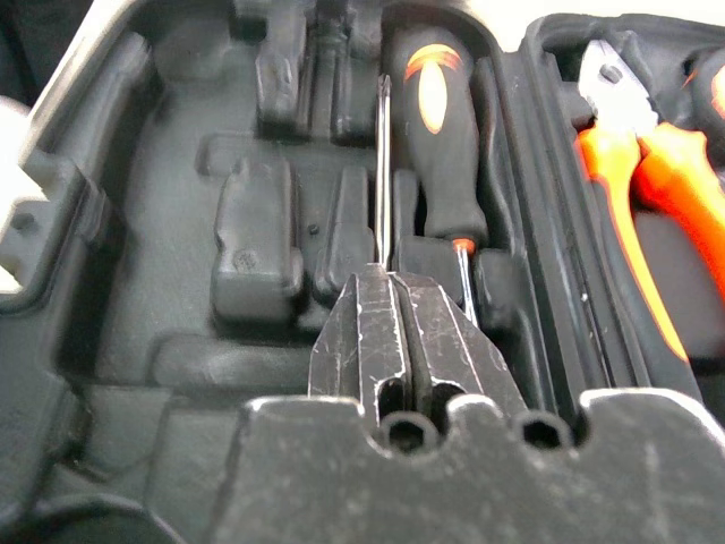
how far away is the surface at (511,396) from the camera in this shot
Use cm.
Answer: 6.0
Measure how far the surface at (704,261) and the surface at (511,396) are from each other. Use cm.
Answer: 12.2
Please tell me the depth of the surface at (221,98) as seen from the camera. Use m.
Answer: 0.170
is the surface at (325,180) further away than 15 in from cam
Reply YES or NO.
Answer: NO
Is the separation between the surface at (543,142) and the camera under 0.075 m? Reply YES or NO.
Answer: NO
